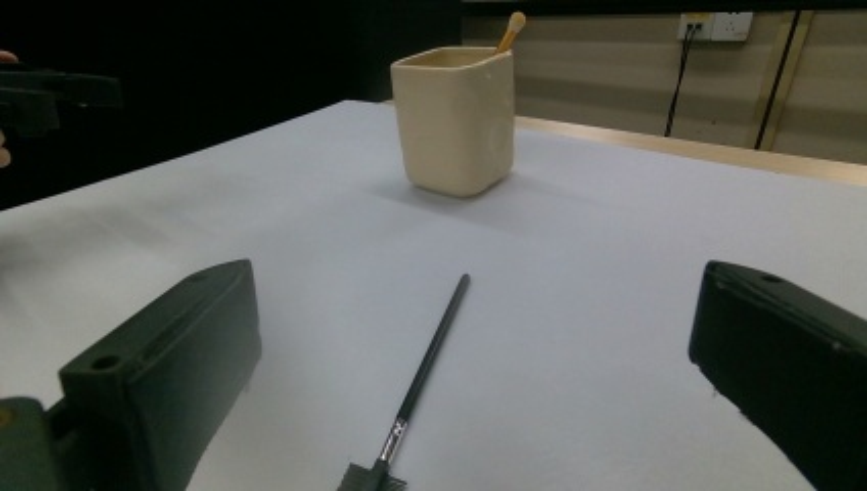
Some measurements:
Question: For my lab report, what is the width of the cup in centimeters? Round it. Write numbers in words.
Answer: Ten centimetres.

